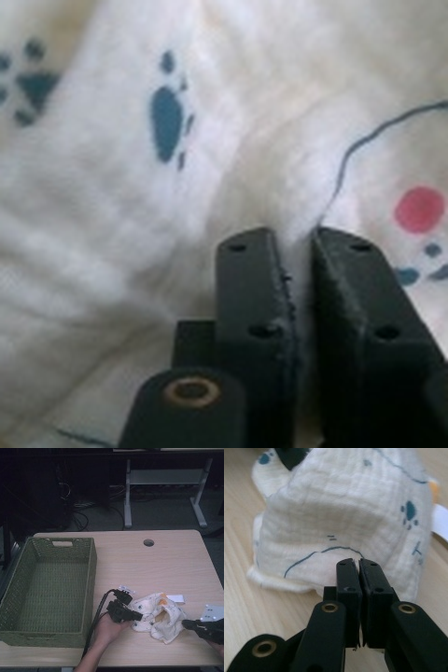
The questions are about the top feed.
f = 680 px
- the cloth at (197, 57) range from camera: 11.9 cm
- depth of pixel (104, 113): 9.8 cm
- pixel (26, 138) range from camera: 9.4 cm
- camera-nearest of pixel (169, 343) and pixel (437, 371): pixel (437, 371)
- farther object (pixel (241, 206) | pixel (79, 201)): pixel (241, 206)
